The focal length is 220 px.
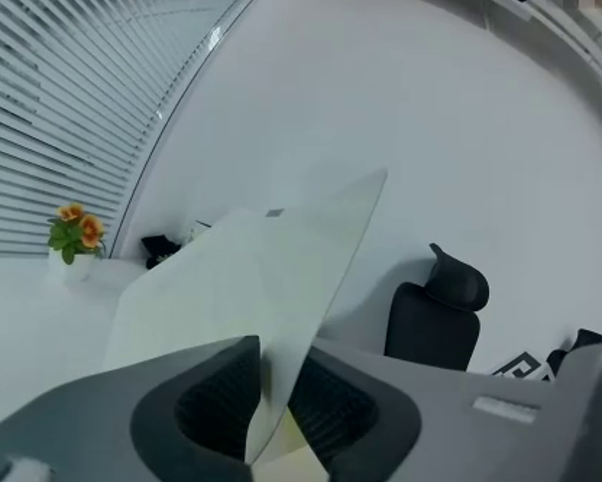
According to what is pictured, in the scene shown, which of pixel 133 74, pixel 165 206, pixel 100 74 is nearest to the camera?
pixel 100 74

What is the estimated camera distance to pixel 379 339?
755mm

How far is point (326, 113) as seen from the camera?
0.783 m

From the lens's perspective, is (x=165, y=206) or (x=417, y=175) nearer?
(x=165, y=206)

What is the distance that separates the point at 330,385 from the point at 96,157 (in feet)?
2.066

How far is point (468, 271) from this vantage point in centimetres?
67.6

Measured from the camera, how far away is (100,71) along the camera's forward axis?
0.900 ft

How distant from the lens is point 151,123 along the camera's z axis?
49.0cm

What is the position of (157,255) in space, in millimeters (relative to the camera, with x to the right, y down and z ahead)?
(-453, 51, 601)

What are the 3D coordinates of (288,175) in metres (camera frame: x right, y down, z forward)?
(-0.043, -0.240, 0.776)

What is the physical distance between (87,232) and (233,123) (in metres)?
0.658

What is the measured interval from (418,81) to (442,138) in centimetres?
29.6

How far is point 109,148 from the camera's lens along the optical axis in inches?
15.47

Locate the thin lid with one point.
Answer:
(246, 278)

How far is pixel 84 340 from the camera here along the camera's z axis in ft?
0.681

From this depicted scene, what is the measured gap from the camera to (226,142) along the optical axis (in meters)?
0.766

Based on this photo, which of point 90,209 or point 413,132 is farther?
point 413,132

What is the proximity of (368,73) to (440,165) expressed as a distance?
0.505 m
